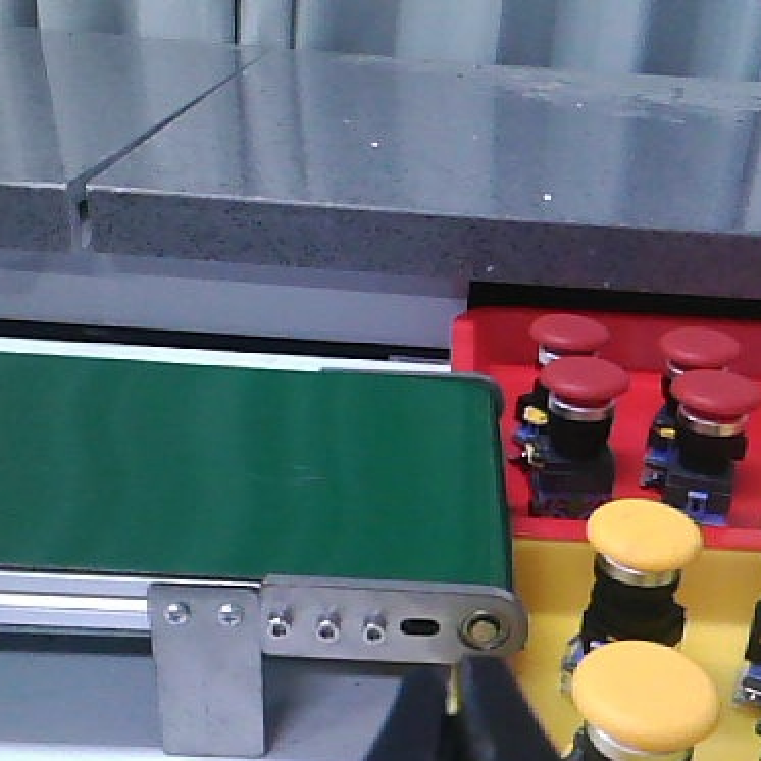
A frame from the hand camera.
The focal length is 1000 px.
Prompt: If both were the same real size, which would look bigger in the photo: the yellow button at <641, 692> or the red button at <590, 382>?
Response: the yellow button

Prompt: Assuming they are the same real size, which would fill more of this camera's frame, the red button at <590, 382> or the yellow button at <641, 692>?
Response: the yellow button

Prompt: If you index the photo as a matrix with rows counted from the top, does the red button at <590, 382> sit in an earlier row than the yellow button at <641, 692>?
Response: yes

